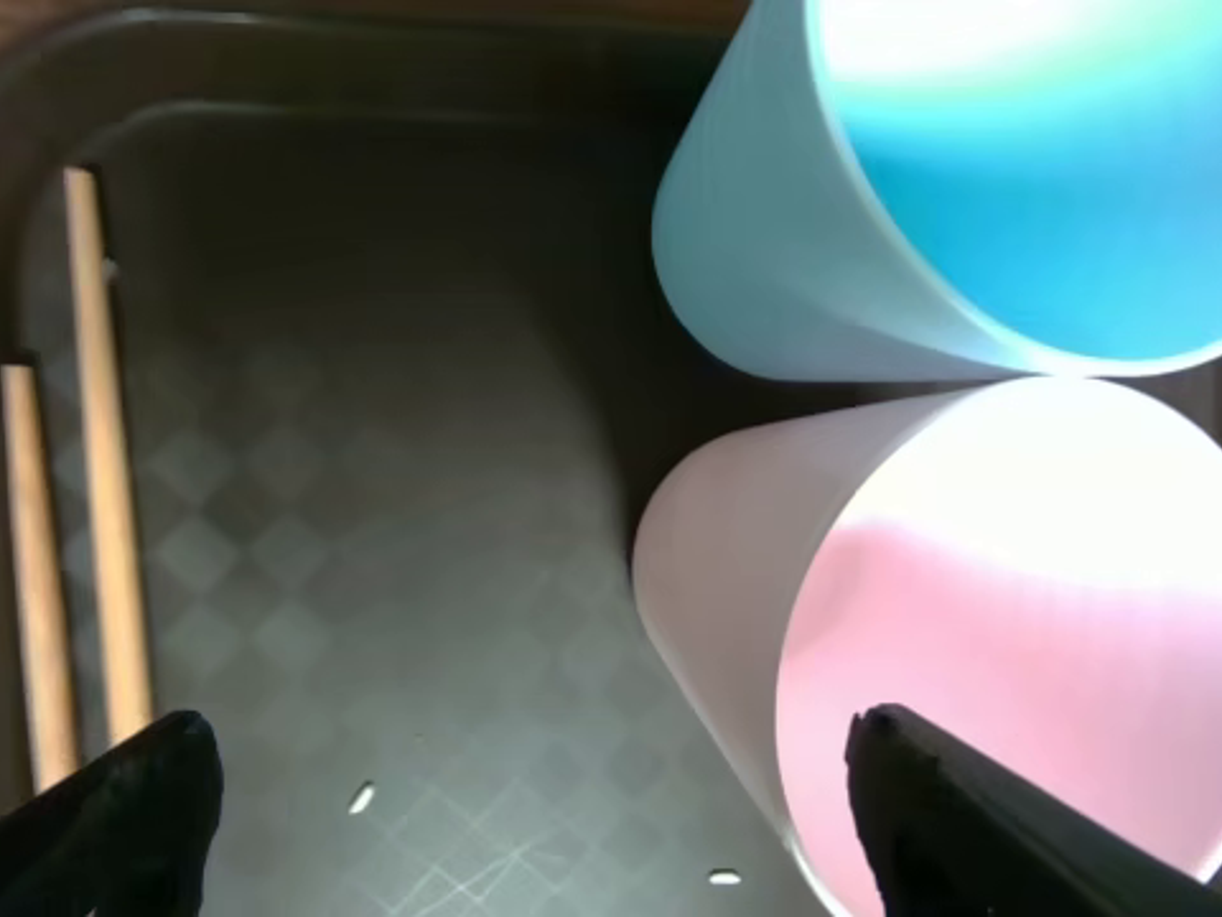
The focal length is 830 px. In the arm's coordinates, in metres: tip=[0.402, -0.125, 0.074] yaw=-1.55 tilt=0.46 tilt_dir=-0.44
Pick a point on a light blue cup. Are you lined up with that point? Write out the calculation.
Light blue cup: at (996, 187)
Spot straight below the gripper: (450, 603)
Error right in the image ≈ 0.083 m
Error up in the image ≈ 0.077 m
Image right, in the arm's axes = (cos(yaw), sin(yaw)) = (cos(-1.55), sin(-1.55)) = (0.021, -1.000)
Image up, in the arm's axes = (-sin(yaw), cos(yaw)) = (1.000, 0.021)
Move = error right * image right + error up * image up = 0.083 * (0.021, -1.000) + 0.077 * (1.000, 0.021) = (0.079, -0.081) m
New position = tip + move = (0.402, -0.125) + (0.079, -0.081) = (0.481, -0.206) m
Distance to move = sqrt(0.079^2 + (-0.081)^2) = 0.113 m
Lined up (within 0.02 m)? 0.113 >= 0.02, so no
